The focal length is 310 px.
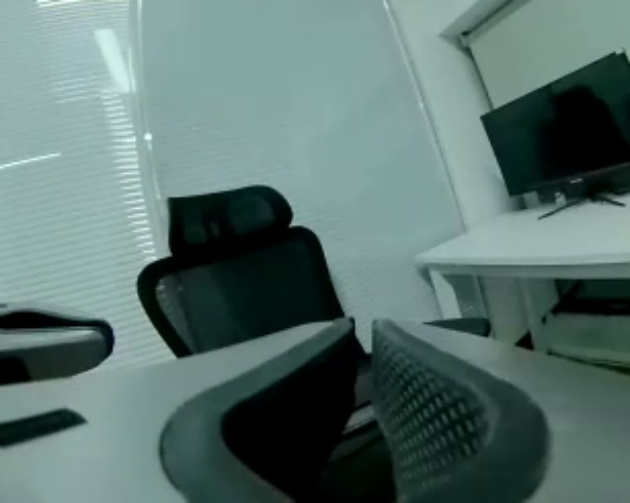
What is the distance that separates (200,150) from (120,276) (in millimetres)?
492

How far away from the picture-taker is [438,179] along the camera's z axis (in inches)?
55.47

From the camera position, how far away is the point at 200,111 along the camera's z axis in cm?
103.8

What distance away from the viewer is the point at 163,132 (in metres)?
0.996

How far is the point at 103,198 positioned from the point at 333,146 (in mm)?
862

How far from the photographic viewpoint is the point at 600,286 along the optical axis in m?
1.597

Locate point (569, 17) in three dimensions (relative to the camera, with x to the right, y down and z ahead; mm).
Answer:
(1183, -1027, 877)

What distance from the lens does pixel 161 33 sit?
969 millimetres

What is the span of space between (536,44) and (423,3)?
75.6cm

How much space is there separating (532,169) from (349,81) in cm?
90.6

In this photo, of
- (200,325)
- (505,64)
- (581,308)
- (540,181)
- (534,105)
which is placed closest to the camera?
(200,325)

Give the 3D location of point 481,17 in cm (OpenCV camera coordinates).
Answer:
(92.9, -128.4, 126.1)

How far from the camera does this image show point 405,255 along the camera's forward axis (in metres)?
1.330

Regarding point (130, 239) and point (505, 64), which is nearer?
point (130, 239)

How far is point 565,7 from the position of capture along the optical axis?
86.7 centimetres

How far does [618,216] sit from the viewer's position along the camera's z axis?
2.308 feet

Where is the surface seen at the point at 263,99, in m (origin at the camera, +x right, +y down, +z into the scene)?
(-0.215, -0.579, 1.116)

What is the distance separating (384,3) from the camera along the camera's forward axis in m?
1.335

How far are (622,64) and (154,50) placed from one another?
167.0 cm

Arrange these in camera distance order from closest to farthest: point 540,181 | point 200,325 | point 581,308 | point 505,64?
point 200,325, point 540,181, point 505,64, point 581,308

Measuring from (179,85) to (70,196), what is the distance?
1.765 ft

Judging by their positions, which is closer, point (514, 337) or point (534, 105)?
point (534, 105)

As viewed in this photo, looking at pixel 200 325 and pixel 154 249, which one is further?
pixel 154 249
